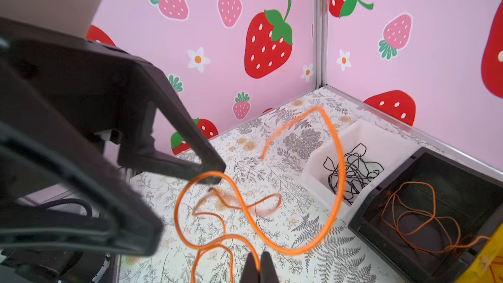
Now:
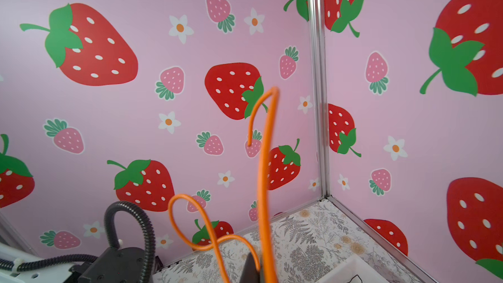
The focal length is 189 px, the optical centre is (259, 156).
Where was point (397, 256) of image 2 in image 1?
[402, 127]
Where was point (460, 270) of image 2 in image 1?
[479, 119]
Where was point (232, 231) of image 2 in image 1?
[216, 132]
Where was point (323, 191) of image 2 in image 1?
[318, 81]
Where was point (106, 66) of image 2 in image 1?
out of view
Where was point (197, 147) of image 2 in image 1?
[148, 3]
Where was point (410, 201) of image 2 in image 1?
[434, 49]
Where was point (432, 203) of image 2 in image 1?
[467, 39]
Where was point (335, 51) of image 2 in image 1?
out of view
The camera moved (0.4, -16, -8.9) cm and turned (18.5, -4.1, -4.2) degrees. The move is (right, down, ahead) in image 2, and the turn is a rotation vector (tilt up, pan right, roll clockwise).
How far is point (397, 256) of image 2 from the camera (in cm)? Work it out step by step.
Same point in image 1: (402, 127)
Lens distortion: small, but non-square pixels can throw off triangulation
Estimated depth ≈ 54.8 cm
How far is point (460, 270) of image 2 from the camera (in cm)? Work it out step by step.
Same point in image 1: (479, 119)
Lens distortion: small, but non-square pixels can throw off triangulation
Estimated depth ≈ 42.2 cm
